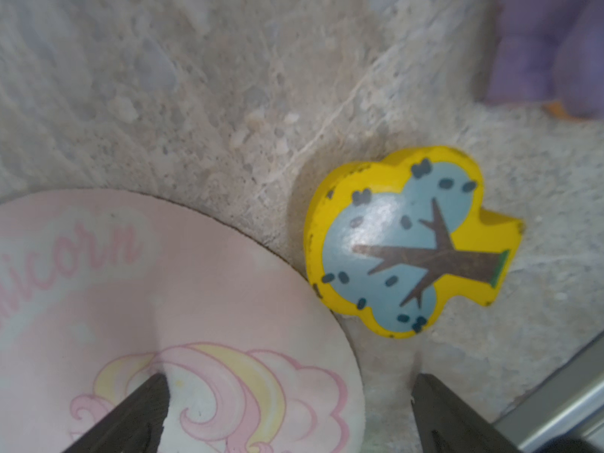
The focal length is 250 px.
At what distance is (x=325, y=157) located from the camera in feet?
0.243

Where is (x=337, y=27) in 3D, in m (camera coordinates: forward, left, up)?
(0.066, -0.009, 0.046)

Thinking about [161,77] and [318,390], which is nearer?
[161,77]

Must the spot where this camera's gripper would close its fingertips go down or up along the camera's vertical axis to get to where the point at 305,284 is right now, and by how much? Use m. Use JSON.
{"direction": "up", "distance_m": 0.037}

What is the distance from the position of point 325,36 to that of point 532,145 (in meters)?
0.063

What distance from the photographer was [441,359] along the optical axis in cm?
9.5

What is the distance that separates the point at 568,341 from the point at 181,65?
153 mm

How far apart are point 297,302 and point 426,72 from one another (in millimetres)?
71

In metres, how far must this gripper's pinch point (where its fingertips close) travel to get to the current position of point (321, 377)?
0.011

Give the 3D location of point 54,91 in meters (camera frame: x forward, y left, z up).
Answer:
(0.066, 0.066, 0.034)

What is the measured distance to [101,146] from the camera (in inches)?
2.78

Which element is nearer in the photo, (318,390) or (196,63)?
(196,63)

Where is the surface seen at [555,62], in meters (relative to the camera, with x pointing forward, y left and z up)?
(0.057, -0.053, 0.032)

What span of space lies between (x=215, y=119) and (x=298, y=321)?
0.064m

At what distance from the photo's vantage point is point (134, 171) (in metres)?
0.073

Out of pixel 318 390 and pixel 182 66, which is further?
pixel 318 390

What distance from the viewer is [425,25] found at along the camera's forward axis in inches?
2.59

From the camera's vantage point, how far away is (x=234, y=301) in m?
0.083

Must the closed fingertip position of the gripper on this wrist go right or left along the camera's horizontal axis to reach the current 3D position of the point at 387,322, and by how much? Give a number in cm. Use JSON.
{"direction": "right", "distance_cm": 2.8}

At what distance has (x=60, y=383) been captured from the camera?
8.9 cm

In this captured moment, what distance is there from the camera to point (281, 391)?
94 millimetres

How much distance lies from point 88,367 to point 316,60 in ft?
0.403

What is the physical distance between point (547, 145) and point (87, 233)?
0.137m

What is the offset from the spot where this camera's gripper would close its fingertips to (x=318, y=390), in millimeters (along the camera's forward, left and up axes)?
(3, -10, -4)

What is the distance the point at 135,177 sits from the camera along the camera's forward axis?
0.073 meters
